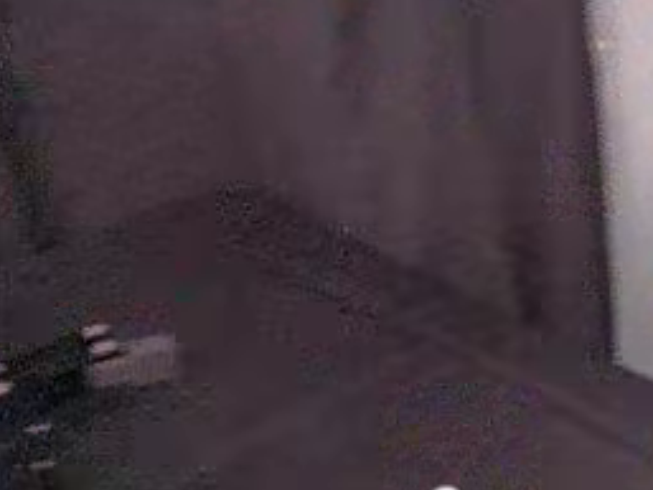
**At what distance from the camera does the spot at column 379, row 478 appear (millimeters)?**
503

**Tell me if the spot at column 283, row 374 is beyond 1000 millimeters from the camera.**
No.

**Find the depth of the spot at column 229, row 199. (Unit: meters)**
0.854

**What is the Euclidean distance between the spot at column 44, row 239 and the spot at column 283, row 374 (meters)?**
0.316

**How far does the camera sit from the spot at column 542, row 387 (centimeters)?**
53.9

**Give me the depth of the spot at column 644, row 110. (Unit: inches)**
33.4

